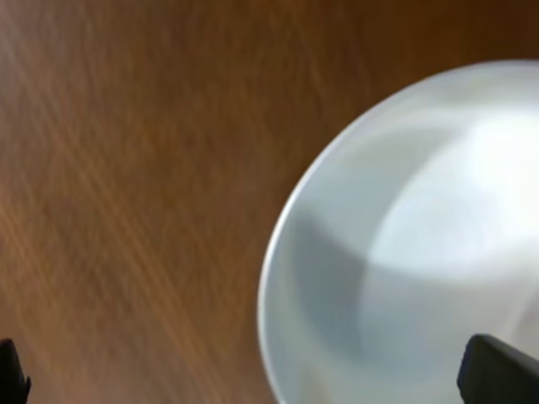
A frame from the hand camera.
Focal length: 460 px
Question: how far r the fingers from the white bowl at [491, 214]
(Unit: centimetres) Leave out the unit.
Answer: 11.2

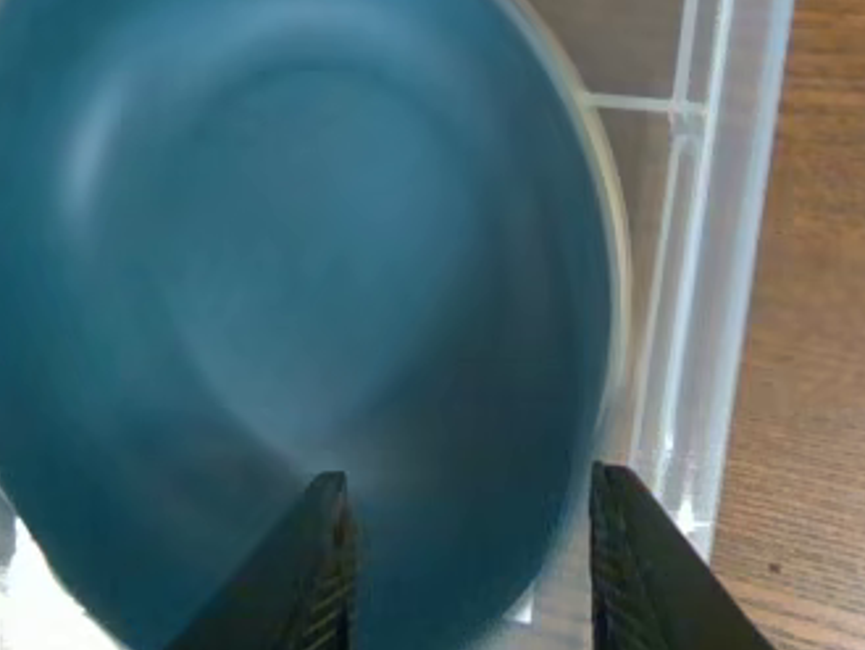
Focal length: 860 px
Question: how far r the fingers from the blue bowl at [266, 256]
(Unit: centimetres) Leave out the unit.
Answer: 17.7

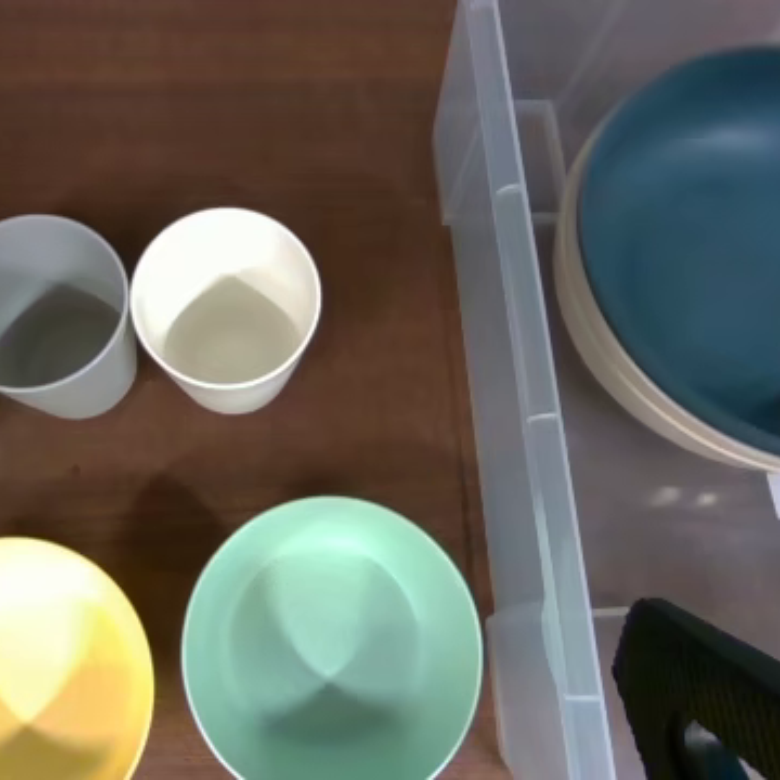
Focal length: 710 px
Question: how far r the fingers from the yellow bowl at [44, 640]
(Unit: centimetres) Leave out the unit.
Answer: 26.3

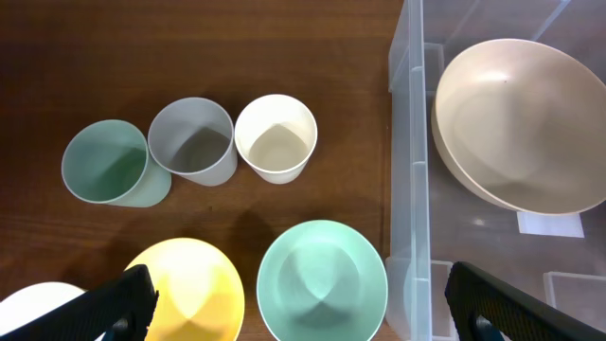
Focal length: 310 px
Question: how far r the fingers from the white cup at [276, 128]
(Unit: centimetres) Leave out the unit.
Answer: 26.6

